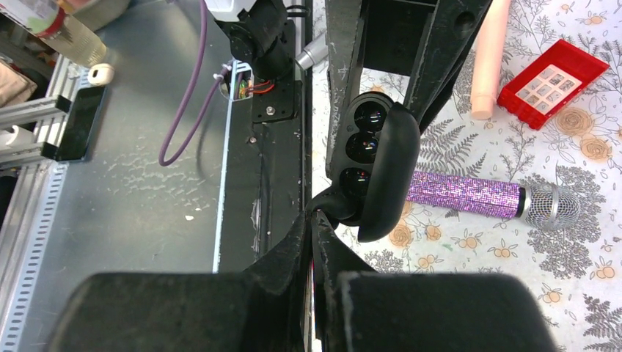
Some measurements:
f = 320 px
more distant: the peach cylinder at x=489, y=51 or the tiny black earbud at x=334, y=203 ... The peach cylinder.
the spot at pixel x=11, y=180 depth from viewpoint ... 64.1 cm.
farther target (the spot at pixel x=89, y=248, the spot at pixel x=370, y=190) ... The spot at pixel x=89, y=248.
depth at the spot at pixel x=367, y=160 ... 14.8 cm.
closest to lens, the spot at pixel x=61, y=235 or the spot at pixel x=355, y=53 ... The spot at pixel x=355, y=53.
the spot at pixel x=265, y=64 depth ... 48.2 cm.
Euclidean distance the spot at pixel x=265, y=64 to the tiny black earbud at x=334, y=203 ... 38.9 cm.
